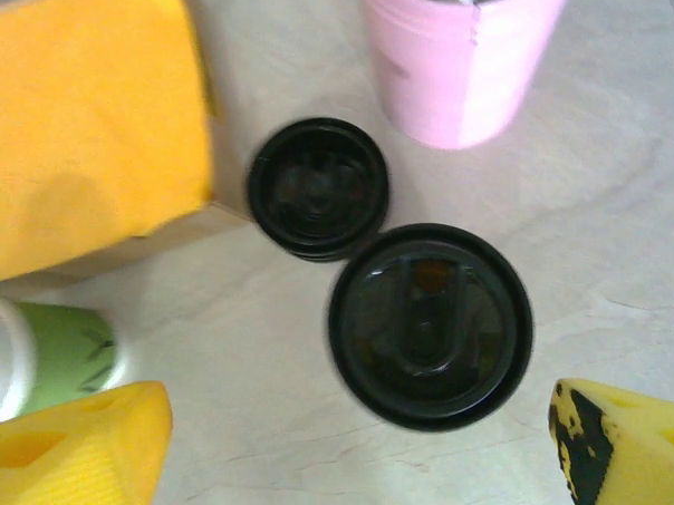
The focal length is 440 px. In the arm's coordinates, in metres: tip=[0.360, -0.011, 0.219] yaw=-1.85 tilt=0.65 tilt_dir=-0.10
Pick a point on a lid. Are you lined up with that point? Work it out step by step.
Lid: pixel (430, 320)
Spot straight below the gripper: (387, 361)
Error right in the picture ~ 0.017 m
Error up in the picture ~ 0.016 m
Picture right, in the arm's axes = (cos(yaw), sin(yaw)) = (cos(-1.85), sin(-1.85)) = (-0.276, -0.961)
Picture up, in the arm's axes = (-sin(yaw), cos(yaw)) = (0.961, -0.276)
Move = error right * picture right + error up * picture up = 0.017 * (-0.276, -0.961) + 0.016 * (0.961, -0.276) = (0.011, -0.021) m
Target = tip + move = (0.360, -0.011) + (0.011, -0.021) = (0.371, -0.032) m
Length of the move = sqrt(0.011**2 + (-0.021)**2) = 0.024 m
Lined up (within 0.02 m)? 0.024 >= 0.02, so no
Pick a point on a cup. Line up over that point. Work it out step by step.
Cup: pixel (454, 64)
Spot straight below the gripper: (387, 361)
Error right in the picture ~ 0.033 m
Error up in the picture ~ 0.131 m
Picture right, in the arm's axes = (cos(yaw), sin(yaw)) = (cos(-1.85), sin(-1.85)) = (-0.276, -0.961)
Picture up, in the arm's axes = (-sin(yaw), cos(yaw)) = (0.961, -0.276)
Move = error right * picture right + error up * picture up = 0.033 * (-0.276, -0.961) + 0.131 * (0.961, -0.276) = (0.117, -0.068) m
Target = tip + move = (0.360, -0.011) + (0.117, -0.068) = (0.477, -0.079) m
Length of the move = sqrt(0.117**2 + (-0.068)**2) = 0.135 m
Lined up already (within 0.02 m)? 0.135 >= 0.02, so no
